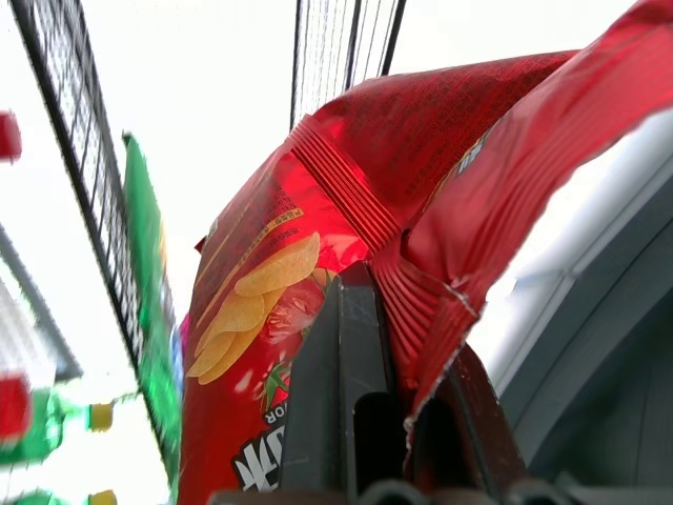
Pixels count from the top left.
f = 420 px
Which is at a greater distance from the camera, the surface at (348, 179) or the surface at (658, 112)?
the surface at (348, 179)
Check which of the surface at (329, 306) and the surface at (241, 251) is farther from the camera.
the surface at (241, 251)
How far is the surface at (658, 112) located from the surface at (514, 471)? [centimetres]
around 6.1cm
Camera-to-surface at (514, 471) range? [centimetres]
around 6.0cm
Of the surface at (210, 238) and the surface at (277, 387), which sits deeper in the scene?
the surface at (210, 238)
